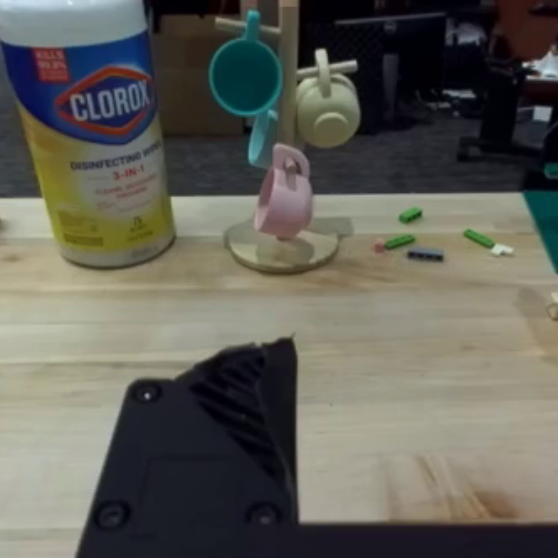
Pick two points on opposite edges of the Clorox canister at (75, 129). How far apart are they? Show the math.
Real span ≈ 10.4 cm
Endpoints: (27, 140), (157, 113)
Span in the image = √((157 − 27)² + (140 − 113)²) = 133 px
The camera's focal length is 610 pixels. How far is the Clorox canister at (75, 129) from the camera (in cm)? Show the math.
Distance = focal length × real span / span in the image = 610 × 10.4 / 133 = 47.7 cm
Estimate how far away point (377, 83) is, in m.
2.961
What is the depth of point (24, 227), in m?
0.606
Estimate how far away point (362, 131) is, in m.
3.091
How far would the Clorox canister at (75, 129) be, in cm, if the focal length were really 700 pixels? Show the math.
Distance = focal length × real span / span in the image = 700 × 10.4 / 133 = 54.7 cm
